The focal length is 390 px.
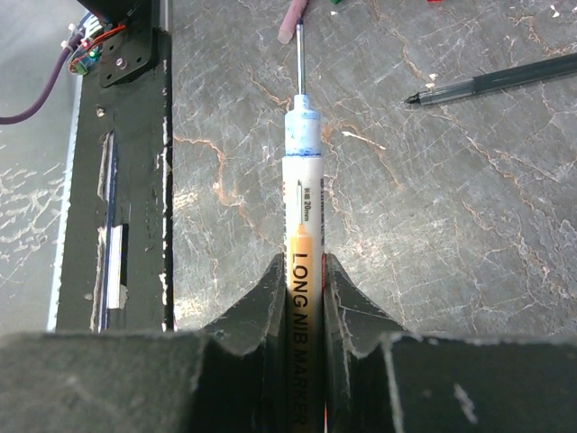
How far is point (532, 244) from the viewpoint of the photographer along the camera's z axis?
187mm

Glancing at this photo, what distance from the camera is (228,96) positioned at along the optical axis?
325mm

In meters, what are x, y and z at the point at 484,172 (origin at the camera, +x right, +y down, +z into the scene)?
(0.108, -0.024, 0.208)

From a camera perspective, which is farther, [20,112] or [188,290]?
[20,112]

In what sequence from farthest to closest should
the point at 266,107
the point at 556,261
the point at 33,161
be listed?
the point at 33,161
the point at 266,107
the point at 556,261

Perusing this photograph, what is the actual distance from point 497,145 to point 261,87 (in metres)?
0.181

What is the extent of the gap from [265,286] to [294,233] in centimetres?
1.8

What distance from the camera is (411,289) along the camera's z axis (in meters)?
0.208

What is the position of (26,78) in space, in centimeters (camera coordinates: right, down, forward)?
(-32.8, -17.4, 50.6)

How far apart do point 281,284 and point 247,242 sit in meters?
0.161

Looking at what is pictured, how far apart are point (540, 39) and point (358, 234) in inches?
6.11

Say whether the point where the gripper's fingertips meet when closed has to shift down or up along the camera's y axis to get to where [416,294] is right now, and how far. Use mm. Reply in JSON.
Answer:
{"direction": "down", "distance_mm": 25}

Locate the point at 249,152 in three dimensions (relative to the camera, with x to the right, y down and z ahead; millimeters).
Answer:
(-29, -48, 294)

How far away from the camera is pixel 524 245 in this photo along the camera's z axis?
0.617ft

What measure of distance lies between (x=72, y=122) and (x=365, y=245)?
1.151 feet

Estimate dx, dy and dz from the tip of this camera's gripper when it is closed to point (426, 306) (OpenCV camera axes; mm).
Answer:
(66, 30, 52)

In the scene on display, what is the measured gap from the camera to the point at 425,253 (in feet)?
0.688

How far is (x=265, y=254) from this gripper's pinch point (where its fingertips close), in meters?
0.112

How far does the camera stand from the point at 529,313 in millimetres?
178

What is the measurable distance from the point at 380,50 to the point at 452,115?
0.251 ft

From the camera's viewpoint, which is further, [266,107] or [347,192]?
[266,107]

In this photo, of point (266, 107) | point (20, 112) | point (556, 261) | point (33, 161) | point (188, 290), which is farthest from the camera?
point (20, 112)

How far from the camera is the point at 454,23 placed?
24.6 centimetres

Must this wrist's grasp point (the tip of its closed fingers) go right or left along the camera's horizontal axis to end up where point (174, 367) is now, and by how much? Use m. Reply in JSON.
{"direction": "left", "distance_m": 0.017}

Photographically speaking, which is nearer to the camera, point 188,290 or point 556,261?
point 556,261

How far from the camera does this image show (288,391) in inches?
4.08

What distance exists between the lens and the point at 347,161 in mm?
252
